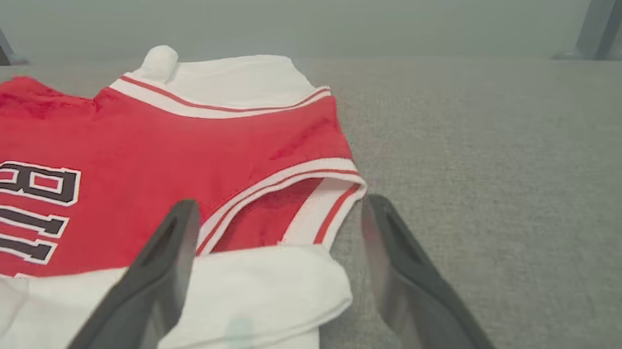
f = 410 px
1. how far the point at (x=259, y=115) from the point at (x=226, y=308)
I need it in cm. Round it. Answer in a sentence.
The point at (x=226, y=308) lies at a distance from the point at (x=259, y=115) of about 14 centimeters.
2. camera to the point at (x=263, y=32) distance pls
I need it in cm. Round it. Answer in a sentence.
The estimated depth of the point at (x=263, y=32) from the camera is 62 centimeters.
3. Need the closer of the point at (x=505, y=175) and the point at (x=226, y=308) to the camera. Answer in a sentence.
In the comparison between the point at (x=505, y=175) and the point at (x=226, y=308), the closer to the camera is the point at (x=226, y=308).
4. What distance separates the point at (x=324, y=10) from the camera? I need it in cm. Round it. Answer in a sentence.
Measured from the camera, the point at (x=324, y=10) is 59 centimeters away.
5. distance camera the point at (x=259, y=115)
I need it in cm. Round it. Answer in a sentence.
The scene depth at the point at (x=259, y=115) is 25 centimeters.
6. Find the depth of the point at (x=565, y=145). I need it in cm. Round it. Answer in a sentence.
The scene depth at the point at (x=565, y=145) is 23 centimeters.
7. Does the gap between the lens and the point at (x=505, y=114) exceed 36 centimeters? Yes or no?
no
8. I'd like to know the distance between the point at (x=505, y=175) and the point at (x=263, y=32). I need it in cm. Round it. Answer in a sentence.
The straight-line distance between the point at (x=505, y=175) and the point at (x=263, y=32) is 50 centimeters.
